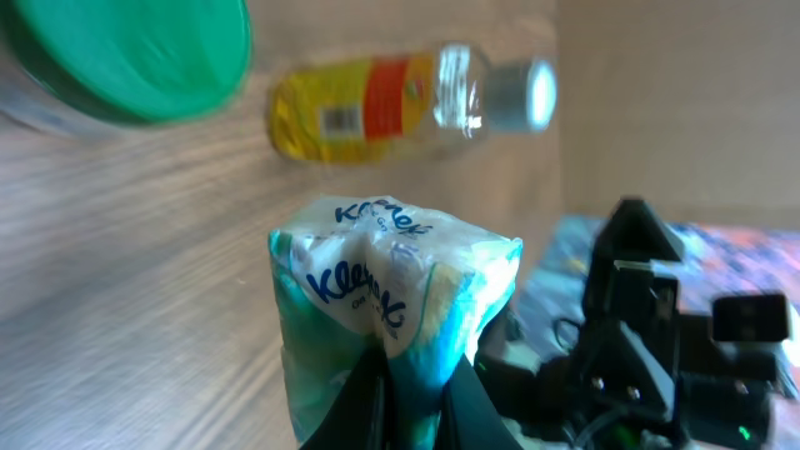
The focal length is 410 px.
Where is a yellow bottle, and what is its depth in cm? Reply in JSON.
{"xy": [368, 110], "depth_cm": 21.1}
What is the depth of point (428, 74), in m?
0.194
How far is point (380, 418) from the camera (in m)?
0.070
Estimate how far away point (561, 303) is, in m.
1.057
